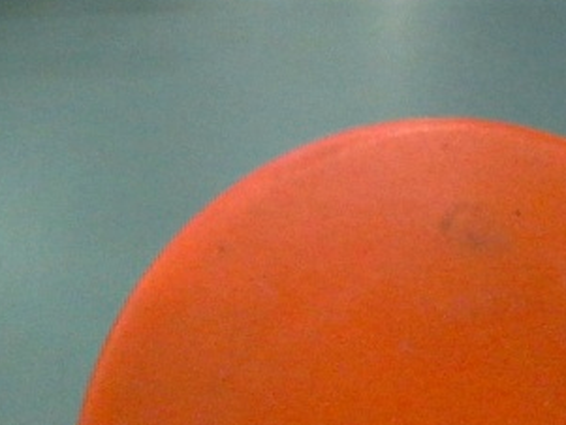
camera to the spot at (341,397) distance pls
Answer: 0.082 metres
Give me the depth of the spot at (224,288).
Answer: 0.093 metres
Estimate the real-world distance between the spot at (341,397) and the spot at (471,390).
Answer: 0.014 metres
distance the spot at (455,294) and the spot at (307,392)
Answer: 0.020 metres
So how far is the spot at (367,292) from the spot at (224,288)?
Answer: 0.017 metres
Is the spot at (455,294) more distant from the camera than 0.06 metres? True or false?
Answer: true
